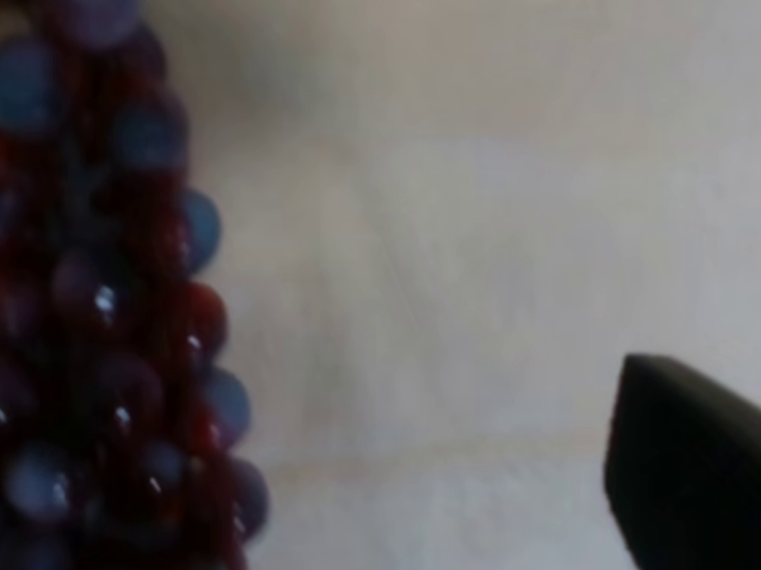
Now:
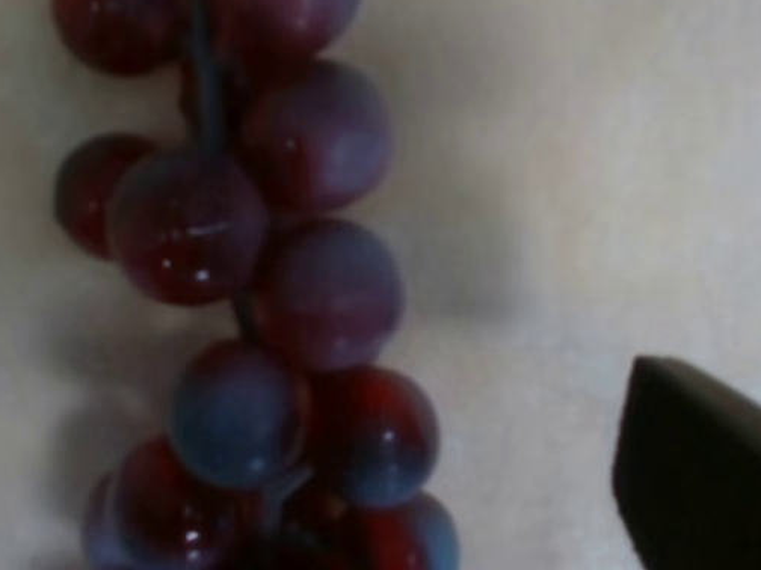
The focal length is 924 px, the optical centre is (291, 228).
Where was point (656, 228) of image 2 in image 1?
[370, 15]
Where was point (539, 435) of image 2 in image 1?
[299, 183]
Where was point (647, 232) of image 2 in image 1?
[364, 19]
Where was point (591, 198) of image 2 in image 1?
out of view
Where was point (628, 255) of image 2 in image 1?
[352, 37]
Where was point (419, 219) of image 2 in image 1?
[193, 7]
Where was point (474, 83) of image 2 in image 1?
out of view
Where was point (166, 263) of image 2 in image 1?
out of view
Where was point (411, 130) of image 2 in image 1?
out of view
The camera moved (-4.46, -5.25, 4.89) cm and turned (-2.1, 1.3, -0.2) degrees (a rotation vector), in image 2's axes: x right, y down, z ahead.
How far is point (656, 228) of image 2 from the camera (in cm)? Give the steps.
Match in image 1: (370, 15)
Lens distortion: small
With the camera's turn undone = (370, 15) rotated by (2.1, -1.3, 0.2) degrees = (350, -20)
Parallax in x = 350 - 656 = -306 px
Pixels from centre = 350 - 291 = 59 px
Depth = (focal length * move right - pixels from centre * move ahead) / parallax = (924 * (-4.46) - 59 * 4.89) / (-306) = (-4121.04 - 288.51) / (-306) = -4409.55 / (-306) = 14.4 cm
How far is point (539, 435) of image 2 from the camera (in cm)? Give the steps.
Match in image 1: (299, 183)
Lens distortion: small
With the camera's turn undone = (299, 183) rotated by (2.1, -1.3, 0.2) degrees = (278, 149)
Parallax in y = 149 - 435 = -286 px
Pixels from centre = 149 - 228 = -79 px
Depth = (focal length * move down - pixels from centre * move ahead) / parallax = (924 * (-5.25) - (-79) * 4.89) / (-286) = (-4851 - (-386.31)) / (-286) = -4464.69 / (-286) = 15.6 cm
